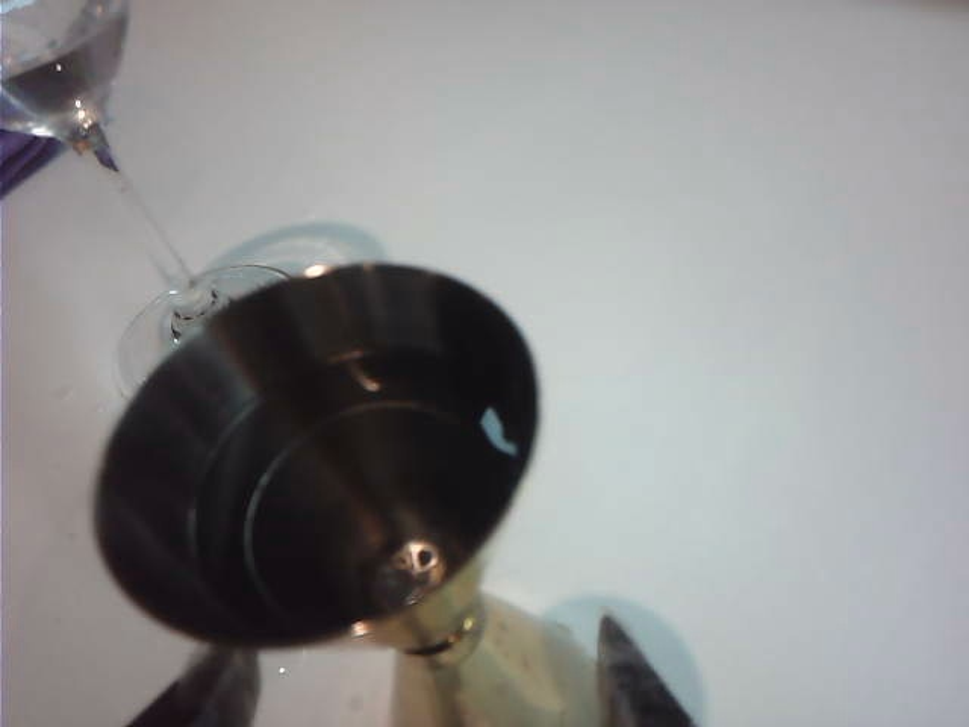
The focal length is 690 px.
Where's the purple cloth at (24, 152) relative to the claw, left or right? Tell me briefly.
From what I can see, left.
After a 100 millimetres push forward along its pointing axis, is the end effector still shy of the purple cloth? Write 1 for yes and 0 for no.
1
